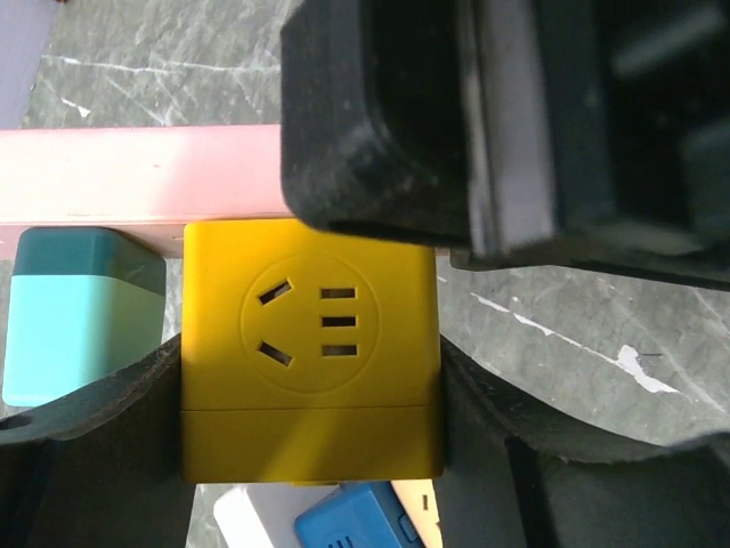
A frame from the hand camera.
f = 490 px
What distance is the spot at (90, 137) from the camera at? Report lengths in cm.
12.3 centimetres
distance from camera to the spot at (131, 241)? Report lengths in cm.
13.1 centimetres
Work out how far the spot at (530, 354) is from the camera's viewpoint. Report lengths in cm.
28.4 centimetres
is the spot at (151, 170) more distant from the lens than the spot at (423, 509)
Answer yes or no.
No
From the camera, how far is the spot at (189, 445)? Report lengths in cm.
10.4 centimetres
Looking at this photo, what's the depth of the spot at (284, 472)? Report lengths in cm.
10.4 centimetres
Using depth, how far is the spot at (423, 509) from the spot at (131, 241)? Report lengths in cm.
19.3 centimetres
